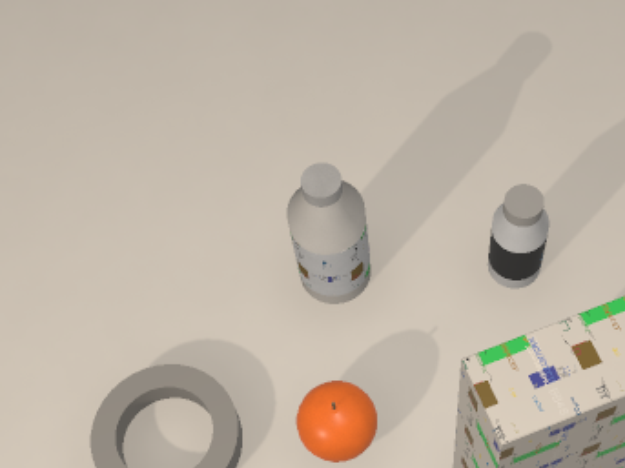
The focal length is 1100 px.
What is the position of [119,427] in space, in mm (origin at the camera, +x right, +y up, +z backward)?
(-151, -151, -857)

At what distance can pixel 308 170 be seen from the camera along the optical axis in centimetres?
80.8

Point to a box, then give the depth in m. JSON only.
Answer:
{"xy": [589, 399], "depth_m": 0.625}

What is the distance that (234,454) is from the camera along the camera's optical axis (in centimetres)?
83.4

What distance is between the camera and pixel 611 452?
72.6 cm

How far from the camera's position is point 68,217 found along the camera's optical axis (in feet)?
3.209

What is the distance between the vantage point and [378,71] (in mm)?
1026

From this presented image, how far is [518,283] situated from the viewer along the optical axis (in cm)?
89.6

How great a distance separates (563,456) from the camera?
2.259ft

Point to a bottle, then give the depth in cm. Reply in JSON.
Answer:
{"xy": [328, 235], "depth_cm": 82.2}

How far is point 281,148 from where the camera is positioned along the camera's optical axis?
99.4 centimetres
